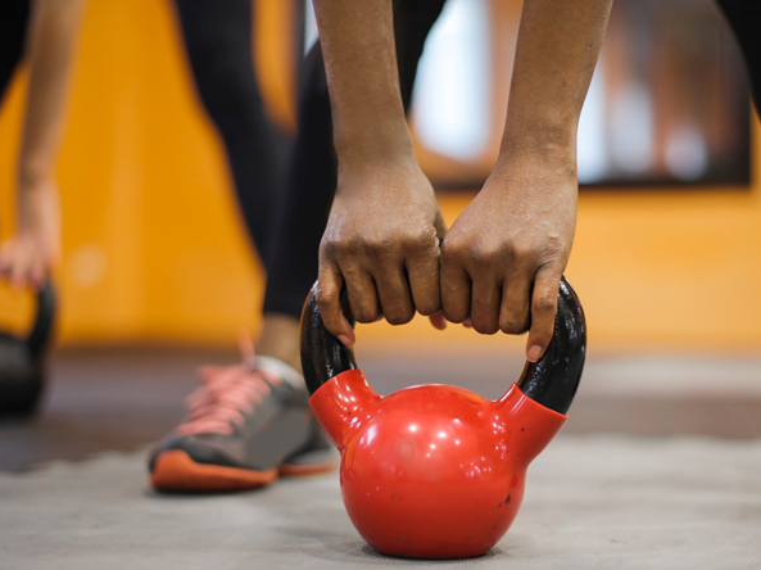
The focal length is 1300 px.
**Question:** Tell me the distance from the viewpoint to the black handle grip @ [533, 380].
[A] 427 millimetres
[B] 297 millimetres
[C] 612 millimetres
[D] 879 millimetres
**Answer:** D

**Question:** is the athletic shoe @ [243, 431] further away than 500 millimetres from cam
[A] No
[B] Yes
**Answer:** B

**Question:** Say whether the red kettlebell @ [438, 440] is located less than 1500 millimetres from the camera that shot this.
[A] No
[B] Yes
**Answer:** B

